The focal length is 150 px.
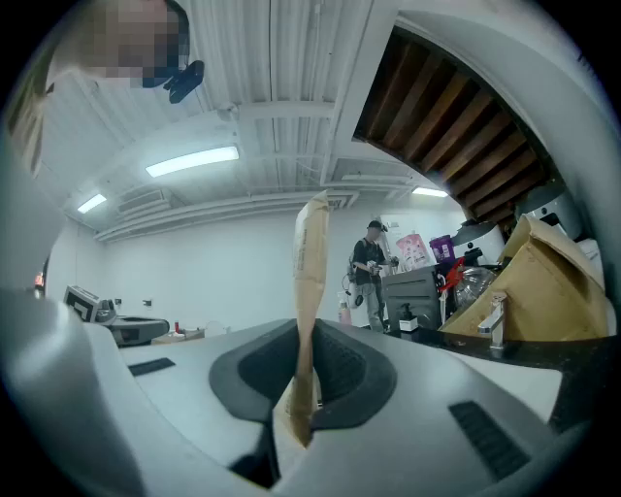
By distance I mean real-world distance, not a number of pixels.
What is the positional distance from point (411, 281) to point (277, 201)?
2.207 meters

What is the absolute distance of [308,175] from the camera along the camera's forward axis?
7.667 ft

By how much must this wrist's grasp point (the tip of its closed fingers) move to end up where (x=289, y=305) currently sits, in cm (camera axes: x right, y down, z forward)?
(-31.5, 90.5, 216.0)

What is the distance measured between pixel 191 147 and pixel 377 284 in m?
3.072

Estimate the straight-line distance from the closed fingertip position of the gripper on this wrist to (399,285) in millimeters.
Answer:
1073

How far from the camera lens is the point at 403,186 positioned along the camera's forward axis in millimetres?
2370

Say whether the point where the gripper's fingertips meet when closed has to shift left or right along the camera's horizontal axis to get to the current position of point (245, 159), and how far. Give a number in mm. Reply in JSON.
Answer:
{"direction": "left", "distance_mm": 795}

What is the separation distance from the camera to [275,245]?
2539mm

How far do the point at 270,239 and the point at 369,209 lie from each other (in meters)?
2.072

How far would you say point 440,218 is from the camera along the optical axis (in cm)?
292.7

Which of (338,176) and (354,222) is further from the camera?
(354,222)

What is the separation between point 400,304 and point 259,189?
260.8 cm

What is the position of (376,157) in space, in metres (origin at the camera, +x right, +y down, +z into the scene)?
(0.954, -1.253, 1.779)

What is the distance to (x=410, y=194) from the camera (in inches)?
121.92

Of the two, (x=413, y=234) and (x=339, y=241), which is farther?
(x=339, y=241)

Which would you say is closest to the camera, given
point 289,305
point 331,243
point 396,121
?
point 396,121

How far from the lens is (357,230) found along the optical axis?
2713 mm

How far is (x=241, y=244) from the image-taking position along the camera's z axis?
8.181 feet

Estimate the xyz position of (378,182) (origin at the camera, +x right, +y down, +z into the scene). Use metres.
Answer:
(1.209, -1.121, 2.292)

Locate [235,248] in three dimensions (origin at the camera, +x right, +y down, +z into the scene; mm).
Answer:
(-1332, 31, 2464)

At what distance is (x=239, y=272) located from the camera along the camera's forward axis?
2343mm

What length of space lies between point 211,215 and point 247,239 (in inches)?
35.60

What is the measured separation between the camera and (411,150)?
4.408 feet

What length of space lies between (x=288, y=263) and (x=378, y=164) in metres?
2.315

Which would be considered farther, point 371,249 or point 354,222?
point 354,222

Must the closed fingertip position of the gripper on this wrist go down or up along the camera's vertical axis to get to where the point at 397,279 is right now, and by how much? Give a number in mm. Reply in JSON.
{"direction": "down", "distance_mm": 183}

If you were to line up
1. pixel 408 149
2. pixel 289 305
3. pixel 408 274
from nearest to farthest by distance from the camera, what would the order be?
pixel 408 274
pixel 408 149
pixel 289 305
